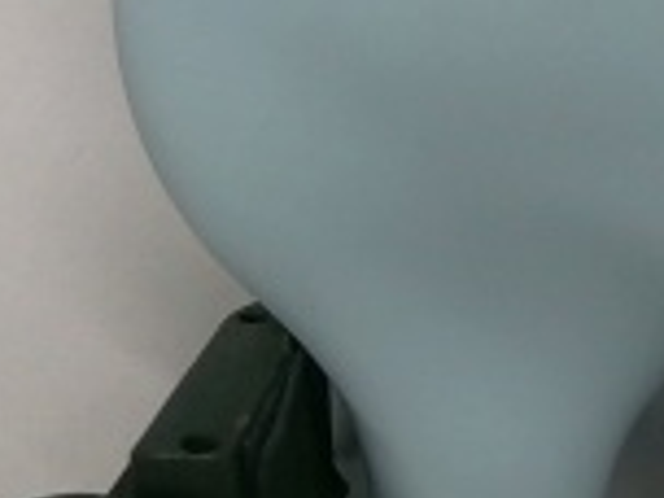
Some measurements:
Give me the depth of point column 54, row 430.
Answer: 11.6 centimetres
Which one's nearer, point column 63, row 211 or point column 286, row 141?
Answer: point column 286, row 141
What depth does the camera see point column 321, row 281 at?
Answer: 7.8 centimetres
